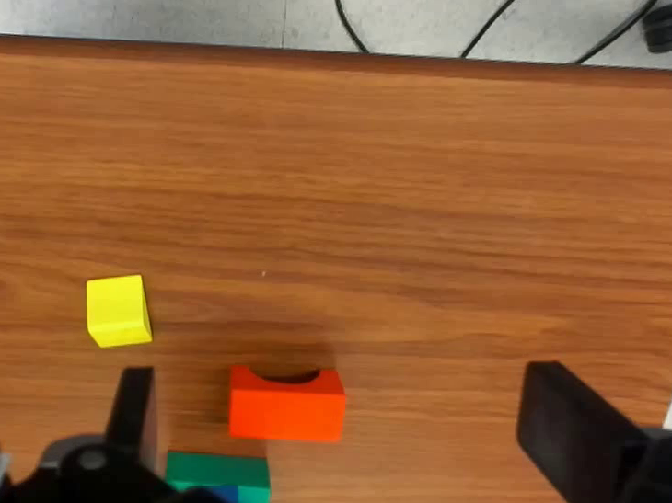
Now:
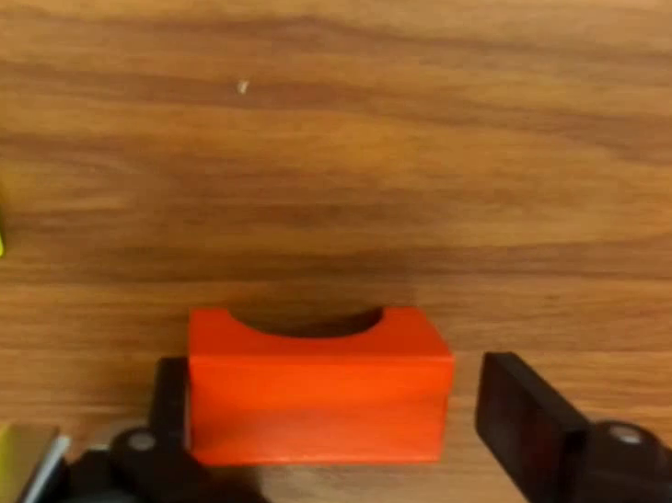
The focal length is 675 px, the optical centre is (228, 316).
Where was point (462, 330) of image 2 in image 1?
[362, 379]
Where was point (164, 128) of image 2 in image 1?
[228, 289]
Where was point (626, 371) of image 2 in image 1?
[442, 399]
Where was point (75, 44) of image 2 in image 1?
[192, 255]
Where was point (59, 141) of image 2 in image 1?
[181, 293]
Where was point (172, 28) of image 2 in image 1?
[233, 250]
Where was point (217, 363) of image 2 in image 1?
[243, 393]
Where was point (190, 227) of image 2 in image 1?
[237, 330]
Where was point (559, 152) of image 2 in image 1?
[403, 302]
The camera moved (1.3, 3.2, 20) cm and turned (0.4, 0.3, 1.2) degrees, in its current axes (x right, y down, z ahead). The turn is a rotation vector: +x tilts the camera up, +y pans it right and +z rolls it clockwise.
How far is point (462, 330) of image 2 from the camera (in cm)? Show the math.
In image 1: (362, 379)
Lens distortion: small
Corrected for the turn = (362, 379) rotated by (-0.4, -0.3, -1.2) degrees = (360, 381)
Disparity in x = 360 - 462 = -102 px
Pixels from centre = 360 - 228 = 132 px
Depth = (focal length * move right - pixels from centre * move ahead) / disparity = (675 * 1.3 - 132 * 20) / (-102) = (877.5 - 2640) / (-102) = -1762.5 / (-102) = 17.3 cm
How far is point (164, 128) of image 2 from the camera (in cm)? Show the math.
In image 1: (228, 289)
Lens distortion: small
Corrected for the turn = (228, 289) rotated by (-0.4, -0.3, -1.2) degrees = (224, 294)
Disparity in y = 294 - 128 = 166 px
Pixels from centre = 294 - 316 = -22 px
Depth = (focal length * move down - pixels from centre * move ahead) / disparity = (675 * 3.2 - (-22) * 20) / 166 = (2160 - (-440)) / 166 = 2600 / 166 = 15.7 cm
